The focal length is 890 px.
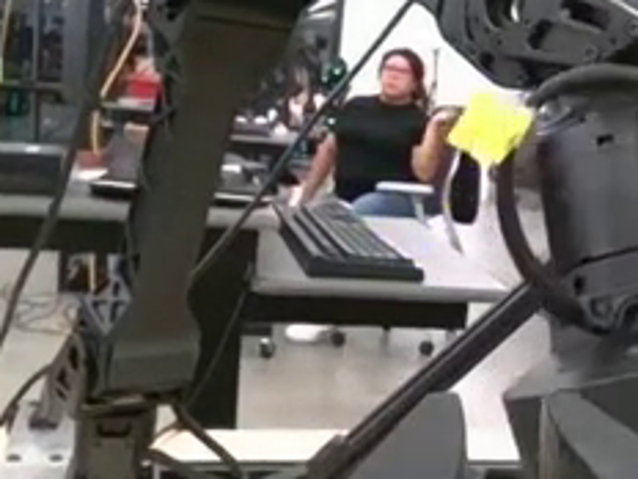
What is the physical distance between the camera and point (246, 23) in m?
0.513

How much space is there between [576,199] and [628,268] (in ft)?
0.097

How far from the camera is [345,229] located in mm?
1329

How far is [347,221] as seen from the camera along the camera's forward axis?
1407 millimetres

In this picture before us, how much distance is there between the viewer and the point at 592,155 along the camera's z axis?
0.932 feet

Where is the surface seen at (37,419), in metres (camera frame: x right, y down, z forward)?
(-0.222, 0.144, 0.729)

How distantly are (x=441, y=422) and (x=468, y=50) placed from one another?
249 mm

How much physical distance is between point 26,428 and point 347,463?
0.257m

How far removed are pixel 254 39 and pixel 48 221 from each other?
0.593 meters

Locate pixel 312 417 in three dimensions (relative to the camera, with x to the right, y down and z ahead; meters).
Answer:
(-0.016, 0.605, 3.038)

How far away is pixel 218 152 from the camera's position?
0.565 meters

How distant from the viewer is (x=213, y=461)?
0.699 metres

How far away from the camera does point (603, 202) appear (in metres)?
0.279

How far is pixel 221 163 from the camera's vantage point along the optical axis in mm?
570

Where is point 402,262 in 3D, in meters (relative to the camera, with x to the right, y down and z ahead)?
(0.115, 0.032, 1.185)

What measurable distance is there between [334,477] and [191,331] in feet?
0.502

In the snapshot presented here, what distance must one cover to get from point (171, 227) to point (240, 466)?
0.215 m

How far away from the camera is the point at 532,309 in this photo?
0.653 metres
